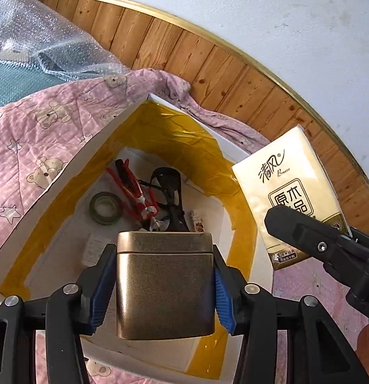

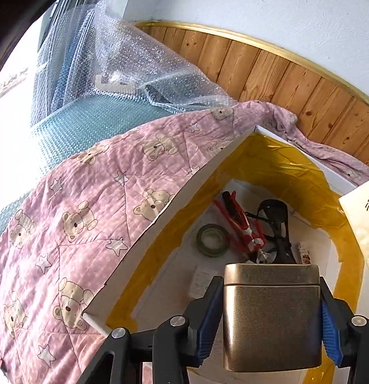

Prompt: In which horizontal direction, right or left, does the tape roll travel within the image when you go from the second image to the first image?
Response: left

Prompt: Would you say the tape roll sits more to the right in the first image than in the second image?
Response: no

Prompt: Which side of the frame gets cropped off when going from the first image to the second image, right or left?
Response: right

